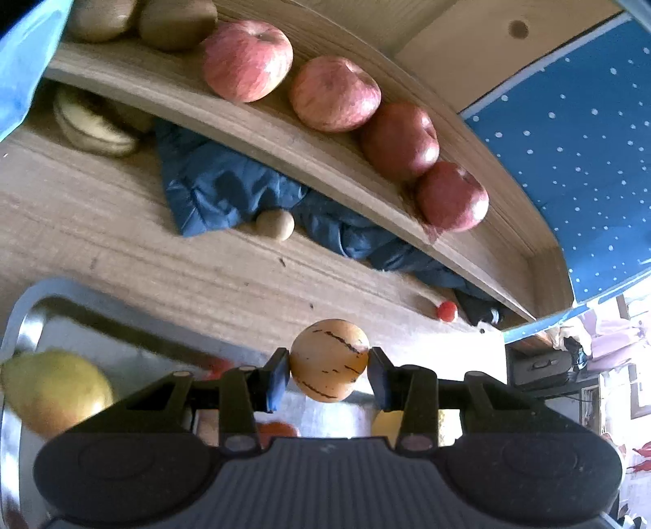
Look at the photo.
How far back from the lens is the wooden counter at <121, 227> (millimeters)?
roughly 174 millimeters
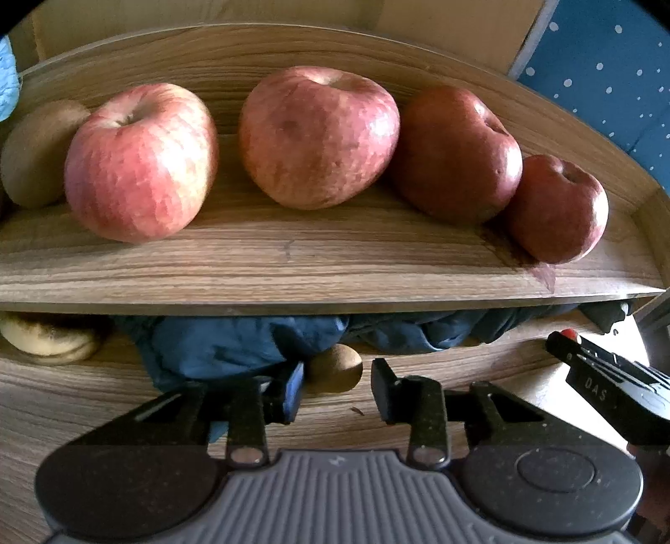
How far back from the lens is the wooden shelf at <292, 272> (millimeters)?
roughly 120 millimeters
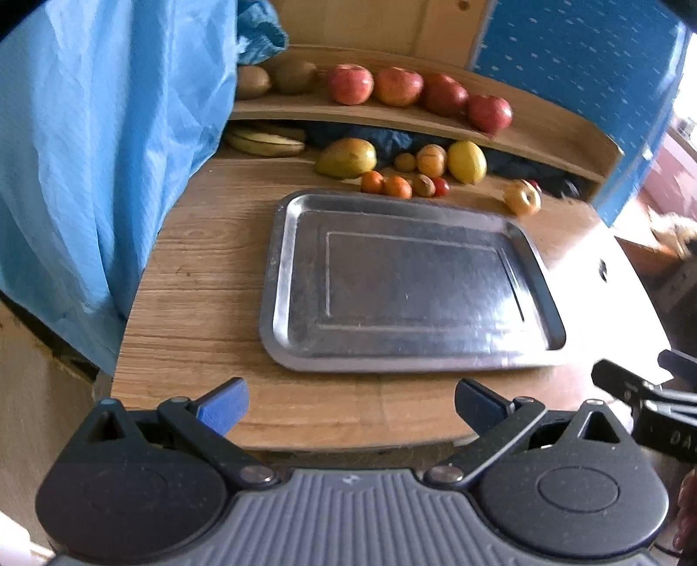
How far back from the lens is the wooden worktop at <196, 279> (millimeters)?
roughly 270 millimeters
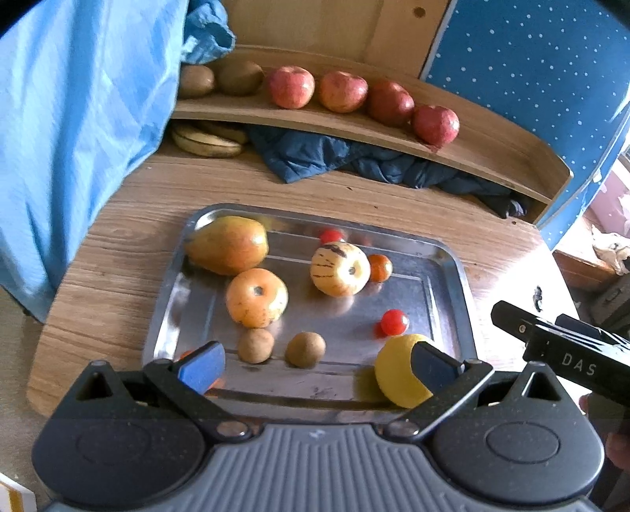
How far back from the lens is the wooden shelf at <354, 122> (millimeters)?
roughly 354 millimeters
